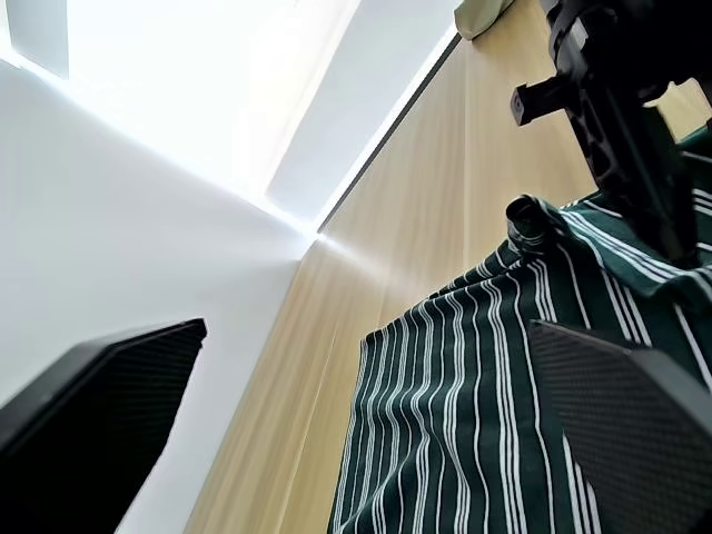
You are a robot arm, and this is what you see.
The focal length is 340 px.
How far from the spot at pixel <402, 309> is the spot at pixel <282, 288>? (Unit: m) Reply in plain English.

Straight-line distance, the spot at pixel <282, 288> to the spot at pixel <402, 309>: 0.616 meters.

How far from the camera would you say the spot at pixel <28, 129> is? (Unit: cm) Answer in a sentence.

The camera is separated from the spot at pixel <28, 129> by 71.6 centimeters.

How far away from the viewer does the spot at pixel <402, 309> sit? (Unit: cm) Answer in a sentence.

Measured from the camera, the spot at pixel <402, 309> is 35.4 centimeters away.

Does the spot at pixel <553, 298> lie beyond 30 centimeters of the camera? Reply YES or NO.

NO

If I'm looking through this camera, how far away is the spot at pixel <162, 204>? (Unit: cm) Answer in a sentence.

Along the camera's viewing axis, the spot at pixel <162, 204> is 82.5 centimeters out.

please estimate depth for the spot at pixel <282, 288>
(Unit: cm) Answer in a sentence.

In camera coordinates, the spot at pixel <282, 288> has a depth of 91.2 centimeters.

